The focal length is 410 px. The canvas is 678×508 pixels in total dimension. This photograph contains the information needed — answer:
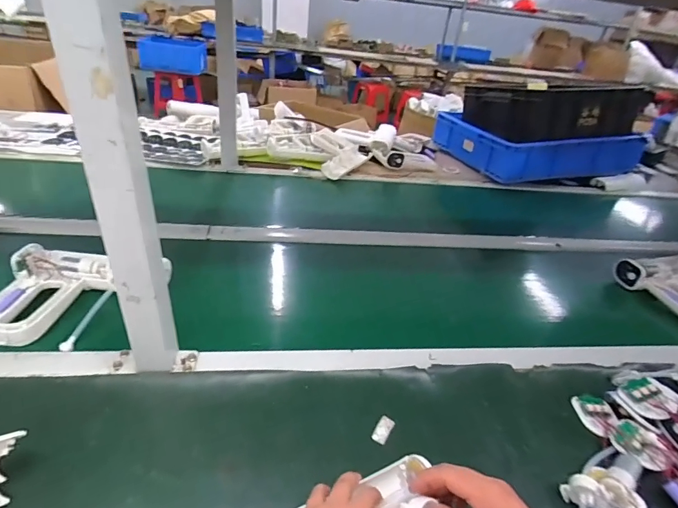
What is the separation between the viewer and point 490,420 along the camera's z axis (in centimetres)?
51.0

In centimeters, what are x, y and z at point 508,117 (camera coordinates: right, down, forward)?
(50.7, -41.2, 122.3)

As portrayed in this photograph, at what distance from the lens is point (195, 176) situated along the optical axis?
1.115 metres

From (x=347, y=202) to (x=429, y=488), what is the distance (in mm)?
909

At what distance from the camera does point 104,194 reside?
0.378 metres

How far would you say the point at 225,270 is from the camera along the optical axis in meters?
0.869

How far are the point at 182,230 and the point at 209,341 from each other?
0.242m

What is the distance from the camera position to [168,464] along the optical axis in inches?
16.55

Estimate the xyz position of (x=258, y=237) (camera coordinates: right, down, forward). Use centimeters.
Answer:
(-16.4, -3.4, 82.7)

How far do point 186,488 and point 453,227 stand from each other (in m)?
1.141

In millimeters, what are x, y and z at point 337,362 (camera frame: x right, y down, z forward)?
(-2, 150, 563)

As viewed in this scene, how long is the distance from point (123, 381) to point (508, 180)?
3.704 feet

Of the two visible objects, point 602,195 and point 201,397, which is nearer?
point 201,397

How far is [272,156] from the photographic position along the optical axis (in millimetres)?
1159

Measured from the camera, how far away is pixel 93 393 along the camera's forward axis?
477 mm

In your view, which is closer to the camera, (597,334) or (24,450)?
(24,450)

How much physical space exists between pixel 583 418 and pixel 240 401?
44.2cm

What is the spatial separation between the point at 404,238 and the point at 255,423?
0.532 metres

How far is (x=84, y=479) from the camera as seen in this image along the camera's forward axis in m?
0.396

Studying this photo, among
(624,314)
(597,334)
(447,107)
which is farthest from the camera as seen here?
(447,107)

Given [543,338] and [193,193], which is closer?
[193,193]

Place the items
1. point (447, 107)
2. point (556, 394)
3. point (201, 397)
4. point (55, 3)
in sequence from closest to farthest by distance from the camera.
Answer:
point (55, 3) < point (201, 397) < point (556, 394) < point (447, 107)

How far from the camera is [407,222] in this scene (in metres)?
1.300
